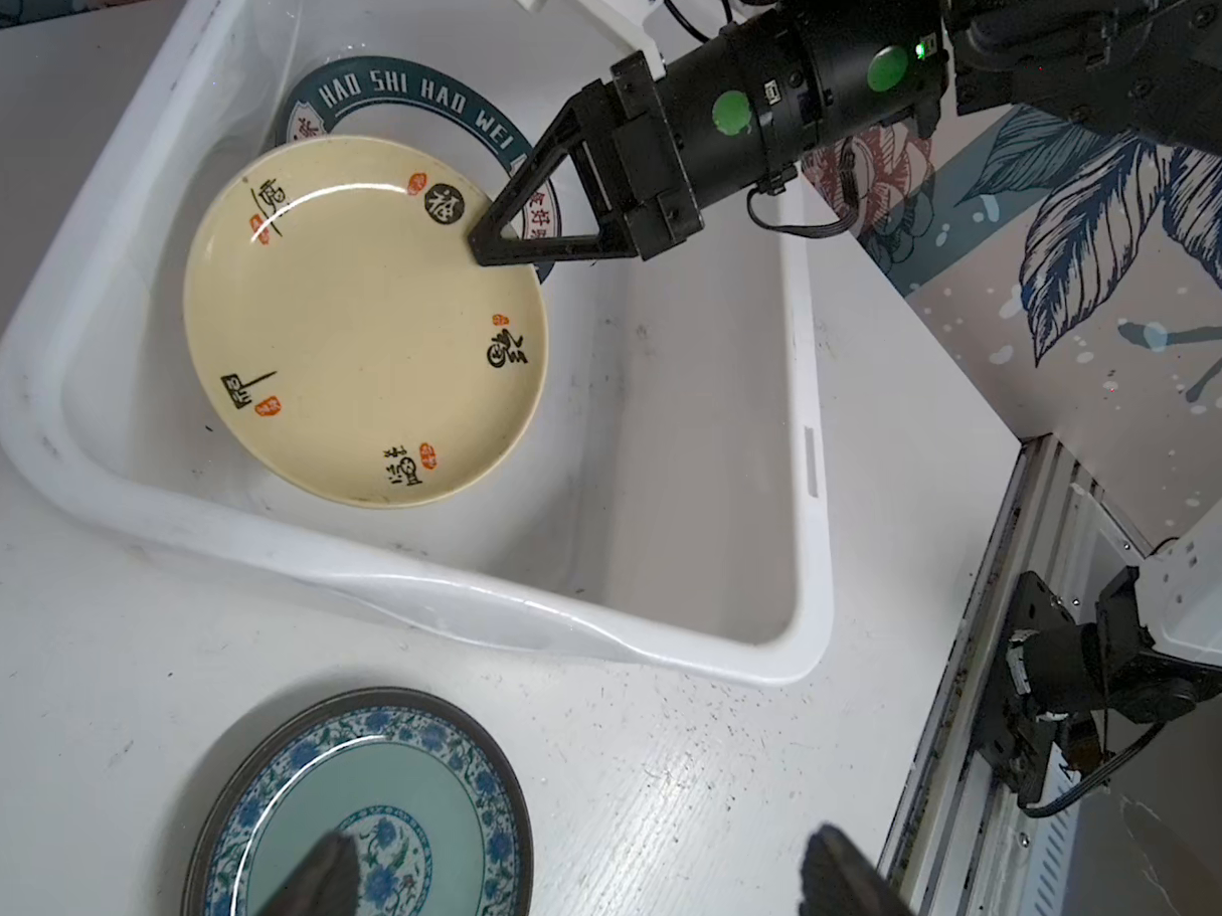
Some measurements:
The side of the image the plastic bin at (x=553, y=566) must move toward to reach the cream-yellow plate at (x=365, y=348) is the left.
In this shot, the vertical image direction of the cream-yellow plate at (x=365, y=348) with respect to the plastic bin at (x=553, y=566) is up.
